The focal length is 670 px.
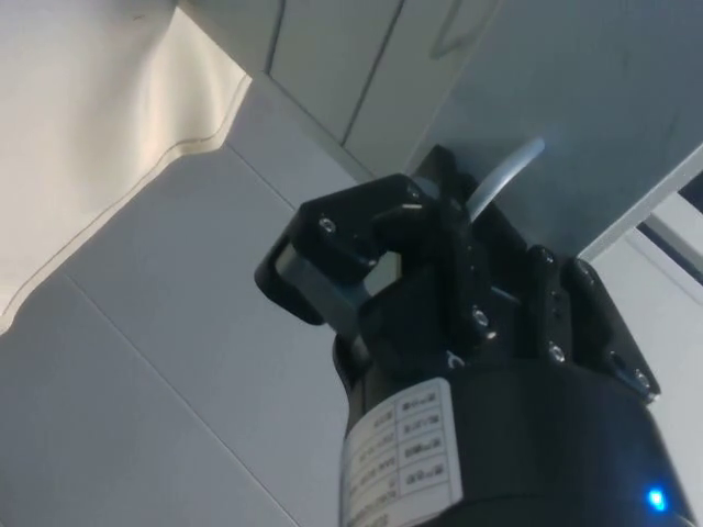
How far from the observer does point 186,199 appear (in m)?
1.328

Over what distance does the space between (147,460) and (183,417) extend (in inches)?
3.90

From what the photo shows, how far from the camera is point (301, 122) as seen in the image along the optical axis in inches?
19.05

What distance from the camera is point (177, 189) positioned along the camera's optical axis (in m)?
1.333

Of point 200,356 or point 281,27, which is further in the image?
point 200,356

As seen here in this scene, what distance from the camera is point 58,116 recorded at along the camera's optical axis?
0.496 m

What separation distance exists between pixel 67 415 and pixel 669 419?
3.595ft

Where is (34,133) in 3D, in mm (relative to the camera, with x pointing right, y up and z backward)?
(-233, 103, -492)

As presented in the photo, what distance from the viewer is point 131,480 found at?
1236 millimetres

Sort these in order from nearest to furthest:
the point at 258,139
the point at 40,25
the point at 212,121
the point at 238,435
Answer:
the point at 40,25 → the point at 212,121 → the point at 238,435 → the point at 258,139

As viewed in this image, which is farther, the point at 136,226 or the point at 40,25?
the point at 136,226

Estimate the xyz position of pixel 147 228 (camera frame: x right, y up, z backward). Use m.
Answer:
(-0.407, 0.091, -1.324)

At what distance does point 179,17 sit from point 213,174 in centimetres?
83.7

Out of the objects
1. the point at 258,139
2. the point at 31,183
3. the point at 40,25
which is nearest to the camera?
the point at 40,25

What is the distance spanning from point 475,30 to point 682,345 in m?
1.045

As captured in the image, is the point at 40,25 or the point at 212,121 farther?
the point at 212,121

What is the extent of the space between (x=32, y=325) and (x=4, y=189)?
87.6 cm

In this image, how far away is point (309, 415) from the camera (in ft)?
4.089

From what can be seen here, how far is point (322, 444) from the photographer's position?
1236 mm

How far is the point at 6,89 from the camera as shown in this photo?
441 mm

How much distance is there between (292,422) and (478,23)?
1.005m

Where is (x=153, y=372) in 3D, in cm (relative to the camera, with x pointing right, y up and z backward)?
(-38.1, -18.6, -127.4)

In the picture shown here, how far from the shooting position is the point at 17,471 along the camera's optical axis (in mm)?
1250
